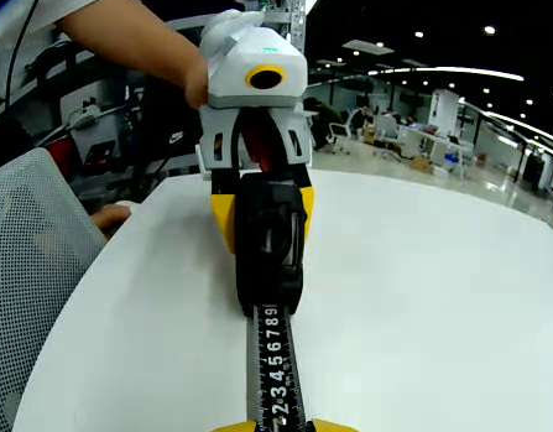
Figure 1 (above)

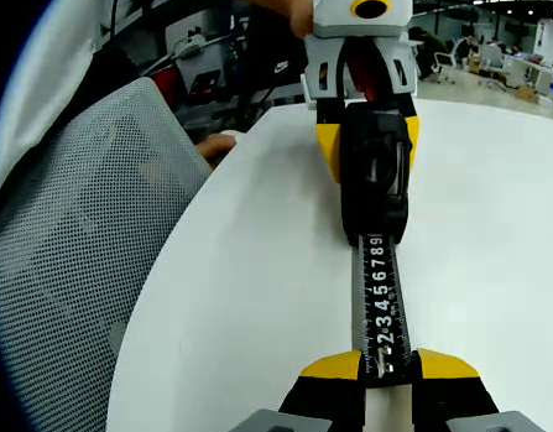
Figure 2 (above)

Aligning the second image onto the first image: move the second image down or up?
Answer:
down
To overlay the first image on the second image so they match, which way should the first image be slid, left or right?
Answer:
right
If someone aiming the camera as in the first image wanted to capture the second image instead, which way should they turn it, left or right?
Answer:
left
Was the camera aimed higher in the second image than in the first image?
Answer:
no
